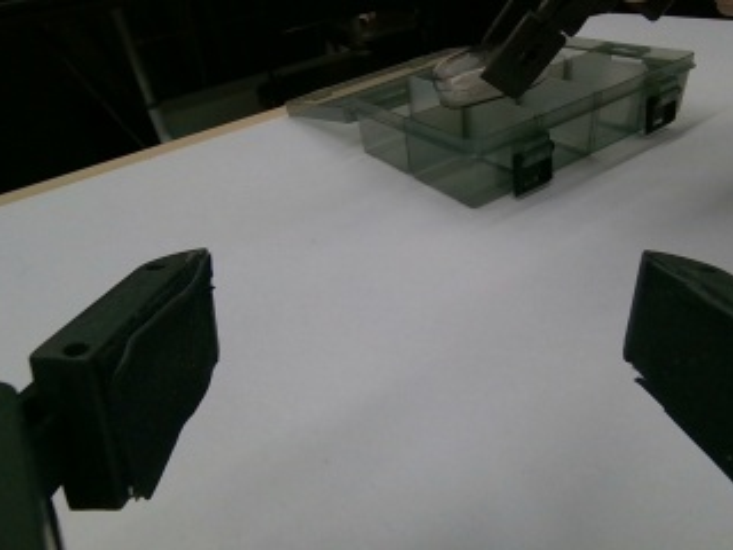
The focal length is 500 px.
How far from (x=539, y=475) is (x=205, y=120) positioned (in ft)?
4.966

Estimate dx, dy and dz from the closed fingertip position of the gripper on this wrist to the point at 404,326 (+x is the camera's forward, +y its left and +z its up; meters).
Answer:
(0.101, -0.002, -0.015)

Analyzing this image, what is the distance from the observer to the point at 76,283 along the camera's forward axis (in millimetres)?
283

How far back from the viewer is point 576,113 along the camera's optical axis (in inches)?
11.25

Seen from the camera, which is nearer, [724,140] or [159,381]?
[159,381]

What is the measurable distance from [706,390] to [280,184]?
1.014 ft

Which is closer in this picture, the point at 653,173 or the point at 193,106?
the point at 653,173

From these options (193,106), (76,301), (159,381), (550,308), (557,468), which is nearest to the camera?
(159,381)

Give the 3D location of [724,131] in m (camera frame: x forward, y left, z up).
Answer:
(0.321, -0.241, 0.096)

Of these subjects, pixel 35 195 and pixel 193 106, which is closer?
pixel 35 195

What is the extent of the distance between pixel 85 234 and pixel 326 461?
25.3 cm

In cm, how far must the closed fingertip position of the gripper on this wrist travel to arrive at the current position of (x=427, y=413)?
7.6

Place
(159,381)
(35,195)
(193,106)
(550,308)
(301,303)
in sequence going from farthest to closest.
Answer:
1. (193,106)
2. (35,195)
3. (301,303)
4. (550,308)
5. (159,381)

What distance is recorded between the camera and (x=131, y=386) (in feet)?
0.232

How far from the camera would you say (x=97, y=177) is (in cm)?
41.2

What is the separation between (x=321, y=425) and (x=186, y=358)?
102 mm

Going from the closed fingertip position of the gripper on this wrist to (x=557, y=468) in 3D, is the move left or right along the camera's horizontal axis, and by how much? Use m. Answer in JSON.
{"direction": "right", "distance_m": 0.045}

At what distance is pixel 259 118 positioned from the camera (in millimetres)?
484

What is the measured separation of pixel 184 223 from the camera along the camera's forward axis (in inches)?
12.72

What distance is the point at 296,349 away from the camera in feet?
0.699

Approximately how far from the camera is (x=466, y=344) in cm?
20.0

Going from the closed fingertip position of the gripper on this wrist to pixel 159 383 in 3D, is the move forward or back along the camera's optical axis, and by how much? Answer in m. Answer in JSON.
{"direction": "back", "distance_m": 0.035}

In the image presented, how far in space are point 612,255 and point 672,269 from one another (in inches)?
6.33

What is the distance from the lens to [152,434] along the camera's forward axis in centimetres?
7.6

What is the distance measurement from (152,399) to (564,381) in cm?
14.7

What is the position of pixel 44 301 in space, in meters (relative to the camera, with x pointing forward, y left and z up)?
(0.274, 0.173, -0.014)

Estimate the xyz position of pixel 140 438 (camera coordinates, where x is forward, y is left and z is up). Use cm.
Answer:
(7.3, 3.3, -2.4)
